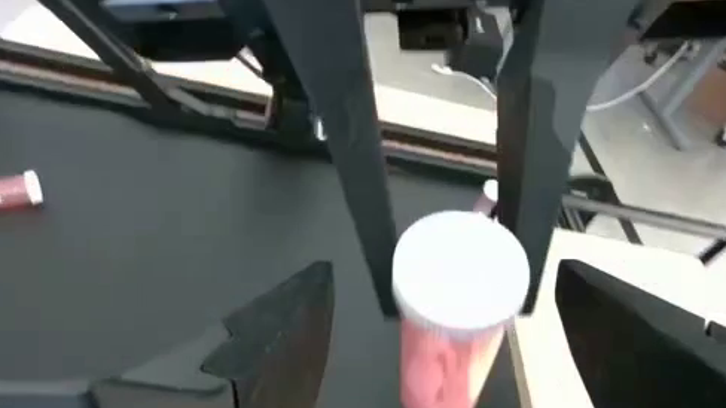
the surface at (415, 204) camera range ... 58 centimeters
range the surface at (493, 63) to the surface at (479, 292) ... 278 centimeters
camera depth of the surface at (479, 292) ... 9 centimeters
the surface at (394, 112) depth (from camera) ... 69 centimeters
distance the surface at (442, 398) to the surface at (415, 204) ... 47 centimeters
depth of the surface at (442, 398) ... 11 centimeters
